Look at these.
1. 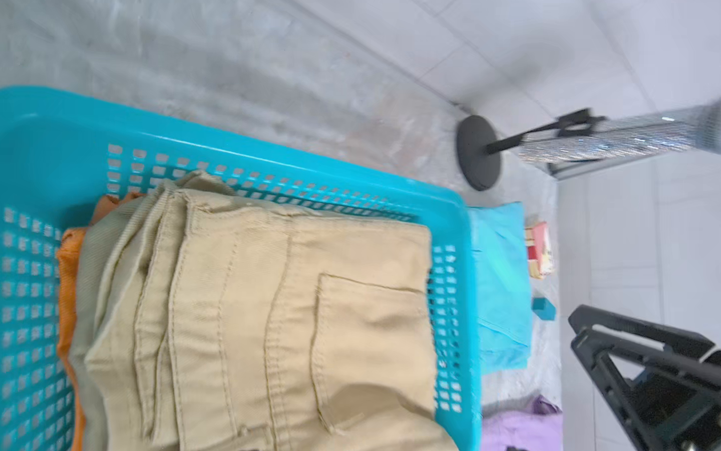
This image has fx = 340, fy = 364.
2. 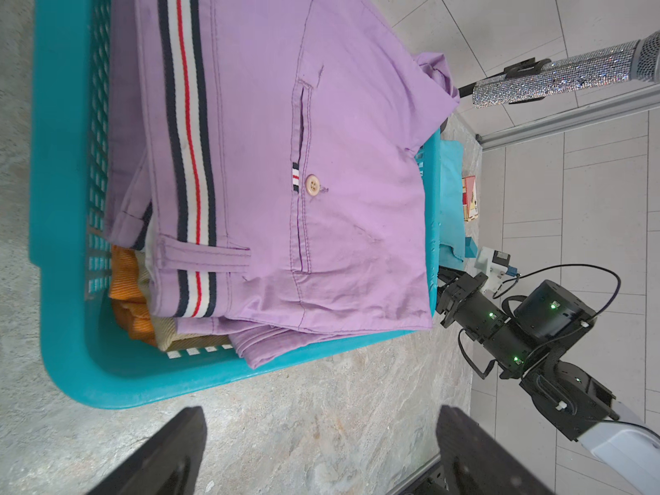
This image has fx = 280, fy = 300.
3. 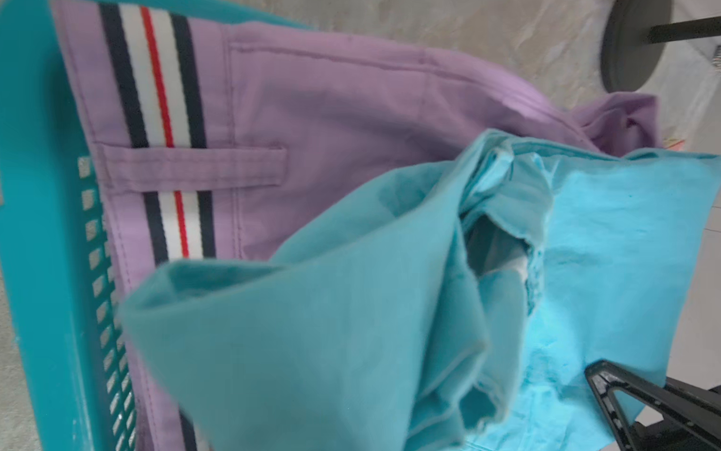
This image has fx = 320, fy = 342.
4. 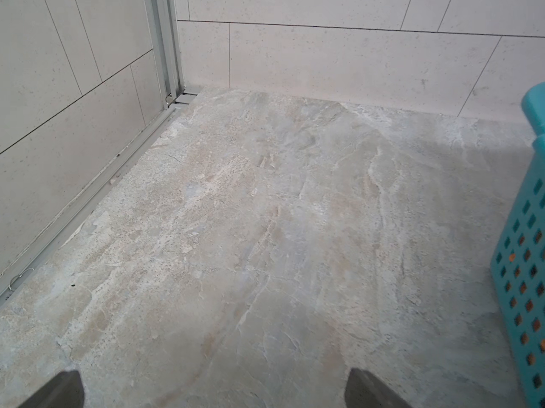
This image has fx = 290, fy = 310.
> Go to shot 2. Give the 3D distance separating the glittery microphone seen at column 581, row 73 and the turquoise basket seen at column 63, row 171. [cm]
52.8 cm
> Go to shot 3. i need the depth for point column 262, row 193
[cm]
11.9 cm
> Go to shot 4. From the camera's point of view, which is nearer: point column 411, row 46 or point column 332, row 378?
point column 332, row 378
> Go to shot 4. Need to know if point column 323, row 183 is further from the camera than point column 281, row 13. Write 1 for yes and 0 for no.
0
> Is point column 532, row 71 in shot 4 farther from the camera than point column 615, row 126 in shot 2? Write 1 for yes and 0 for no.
0
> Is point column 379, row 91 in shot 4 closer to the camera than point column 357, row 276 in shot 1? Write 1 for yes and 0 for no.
0
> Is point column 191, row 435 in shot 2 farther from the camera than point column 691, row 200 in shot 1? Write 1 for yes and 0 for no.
0
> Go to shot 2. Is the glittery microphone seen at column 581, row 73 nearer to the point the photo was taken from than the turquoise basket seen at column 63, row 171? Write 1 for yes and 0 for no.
0
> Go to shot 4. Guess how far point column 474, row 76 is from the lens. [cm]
39.0 cm
